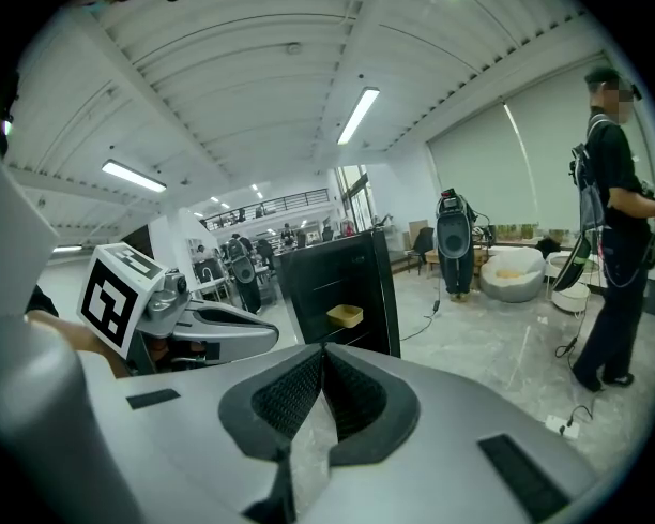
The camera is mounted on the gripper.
* **camera depth of the surface at (438, 355):** 1.06 m
* **the surface at (246, 274) camera distance:** 2.34 m
* **distance from camera to the surface at (302, 135):** 2.39 m
* **measured depth of the surface at (177, 223):** 2.79 m
